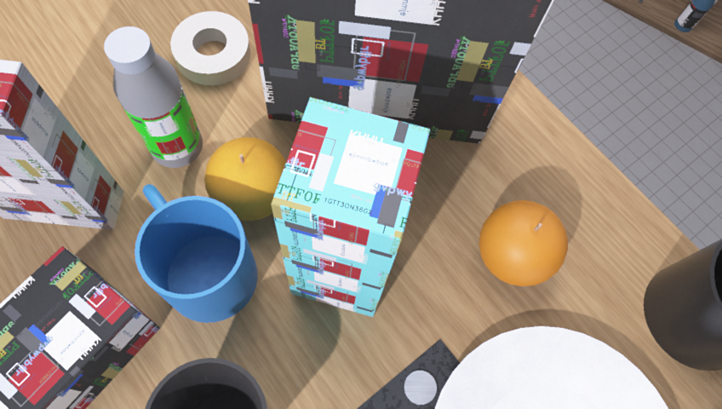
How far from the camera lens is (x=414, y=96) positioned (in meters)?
0.48

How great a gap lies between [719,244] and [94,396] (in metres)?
0.47

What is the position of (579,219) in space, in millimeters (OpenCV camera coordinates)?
(195, 13, 516)

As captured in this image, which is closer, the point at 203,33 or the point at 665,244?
the point at 665,244

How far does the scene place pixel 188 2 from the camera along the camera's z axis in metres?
0.58

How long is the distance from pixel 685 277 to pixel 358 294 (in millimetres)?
246

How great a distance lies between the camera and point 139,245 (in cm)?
39.9

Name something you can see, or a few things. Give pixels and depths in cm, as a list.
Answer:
- box (346, 203): 30.0 cm
- mug (196, 256): 47.8 cm
- coin (420, 387): 45.0 cm

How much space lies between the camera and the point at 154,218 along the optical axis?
409 mm

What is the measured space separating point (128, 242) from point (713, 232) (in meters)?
1.25

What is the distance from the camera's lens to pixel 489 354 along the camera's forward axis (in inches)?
17.66

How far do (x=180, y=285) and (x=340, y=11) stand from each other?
248 mm

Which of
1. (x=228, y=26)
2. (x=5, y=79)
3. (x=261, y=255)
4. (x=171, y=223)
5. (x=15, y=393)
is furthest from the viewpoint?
(x=228, y=26)

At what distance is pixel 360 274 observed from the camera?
0.37 meters

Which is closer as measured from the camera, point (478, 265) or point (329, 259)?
point (329, 259)

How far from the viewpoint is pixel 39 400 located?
1.226 ft

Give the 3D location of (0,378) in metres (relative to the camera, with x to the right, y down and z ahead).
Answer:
(-0.235, 0.114, 0.377)

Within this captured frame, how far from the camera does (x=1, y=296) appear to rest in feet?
1.51
